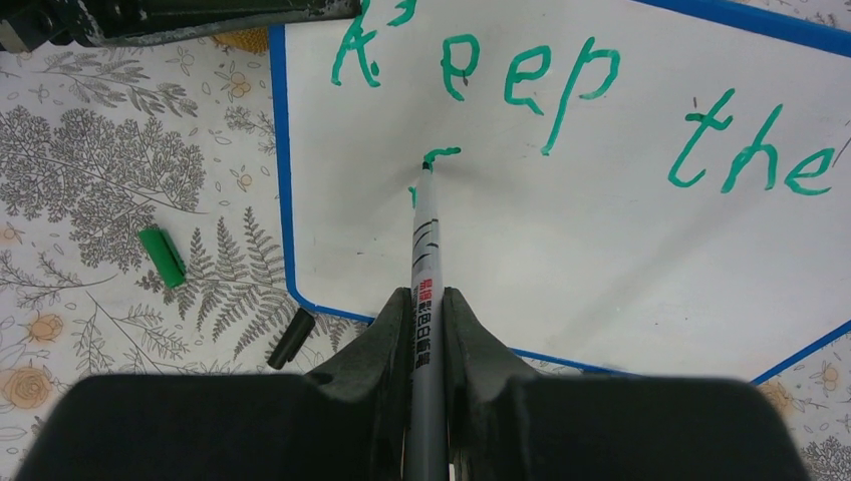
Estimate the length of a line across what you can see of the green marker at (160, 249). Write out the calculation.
Real span ≈ 4.1 cm
Opposite edges: (149, 229), (180, 283)
Span in pixels = √((180 − 149)² + (283 − 229)²) = 62 px
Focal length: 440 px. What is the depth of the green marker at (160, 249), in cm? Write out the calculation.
Distance from the camera = focal length × real span / span in pixels = 440 × 4.1 / 62 = 29.1 cm
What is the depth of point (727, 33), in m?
0.14
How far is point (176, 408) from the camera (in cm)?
3.2
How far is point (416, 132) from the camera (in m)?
0.18
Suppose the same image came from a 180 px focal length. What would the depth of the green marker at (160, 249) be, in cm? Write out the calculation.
Distance from the camera = focal length × real span / span in pixels = 180 × 4.1 / 62 = 11.9 cm
